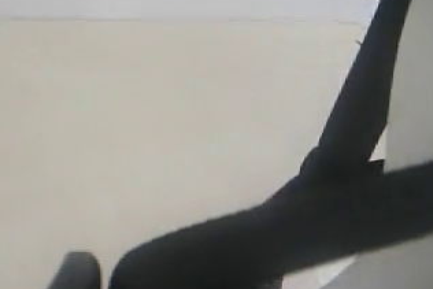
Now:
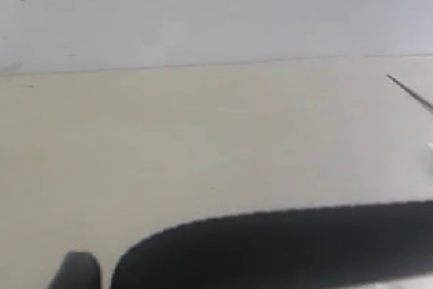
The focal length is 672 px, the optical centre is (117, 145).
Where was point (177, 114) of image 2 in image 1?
[137, 63]
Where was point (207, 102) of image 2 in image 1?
[169, 54]
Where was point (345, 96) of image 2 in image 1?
[311, 57]
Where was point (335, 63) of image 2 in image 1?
[305, 27]
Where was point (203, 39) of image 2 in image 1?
out of view
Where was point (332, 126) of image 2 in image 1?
[292, 84]
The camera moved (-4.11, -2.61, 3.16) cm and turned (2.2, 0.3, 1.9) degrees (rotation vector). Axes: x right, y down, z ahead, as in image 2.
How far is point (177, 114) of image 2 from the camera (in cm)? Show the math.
In image 1: (137, 63)
Lens distortion: small
Without the rotation = (137, 63) rotated by (-2.2, -0.3, -1.9) degrees = (131, 89)
Shift in x = 131 - 177 = -46 px
Pixels from centre = 131 - 117 = 14 px
Depth = (focal length × move right - pixels from centre × move ahead) / shift = (672 × (-4.11) - 14 × 3.16) / (-46) = (-2761.92 - 44.24) / (-46) = -2806.16 / (-46) = 61.0 cm
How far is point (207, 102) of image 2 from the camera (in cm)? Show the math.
In image 1: (169, 54)
Lens distortion: small
Without the rotation = (169, 54) rotated by (-2.2, -0.3, -1.9) degrees = (163, 79)
Shift in x = 163 - 207 = -44 px
Pixels from centre = 163 - 117 = 46 px
Depth = (focal length × move right - pixels from centre × move ahead) / shift = (672 × (-4.11) - 46 × 3.16) / (-44) = (-2761.92 - 145.36) / (-44) = -2907.28 / (-44) = 66.1 cm
